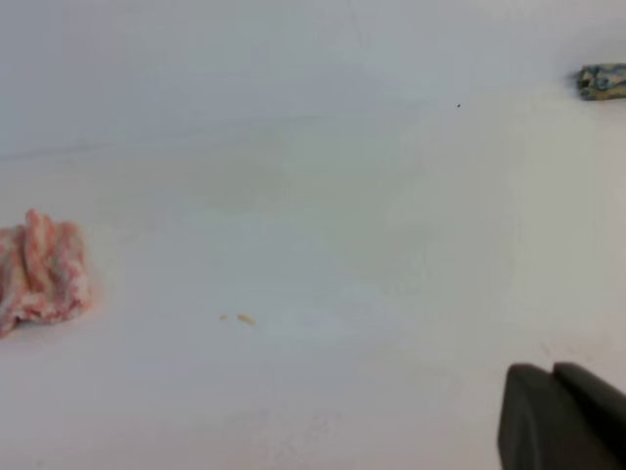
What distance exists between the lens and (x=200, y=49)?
1.355 feet

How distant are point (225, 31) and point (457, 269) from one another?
0.744 ft

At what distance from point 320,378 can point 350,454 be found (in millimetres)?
41

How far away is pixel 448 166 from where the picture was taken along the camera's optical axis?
405 millimetres

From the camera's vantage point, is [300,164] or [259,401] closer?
[259,401]

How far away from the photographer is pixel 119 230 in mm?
370

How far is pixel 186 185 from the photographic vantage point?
405mm

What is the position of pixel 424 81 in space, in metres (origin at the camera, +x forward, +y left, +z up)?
(0.459, -0.094, 0.131)

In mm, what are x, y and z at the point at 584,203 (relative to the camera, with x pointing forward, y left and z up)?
(367, -173, 30)

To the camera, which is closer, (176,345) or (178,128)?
(176,345)

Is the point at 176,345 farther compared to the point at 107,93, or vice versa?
the point at 107,93

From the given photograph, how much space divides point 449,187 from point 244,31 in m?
0.176

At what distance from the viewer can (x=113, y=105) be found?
42.4 centimetres

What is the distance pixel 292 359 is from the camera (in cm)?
28.7

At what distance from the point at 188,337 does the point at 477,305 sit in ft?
0.489

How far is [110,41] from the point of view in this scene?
39.9 centimetres

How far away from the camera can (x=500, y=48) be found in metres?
0.455

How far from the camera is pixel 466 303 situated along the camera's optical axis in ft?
1.017

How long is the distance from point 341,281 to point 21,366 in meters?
0.167

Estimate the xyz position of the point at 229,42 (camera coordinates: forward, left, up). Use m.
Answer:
(0.414, 0.051, 0.145)

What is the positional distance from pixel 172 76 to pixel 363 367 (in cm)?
25.5
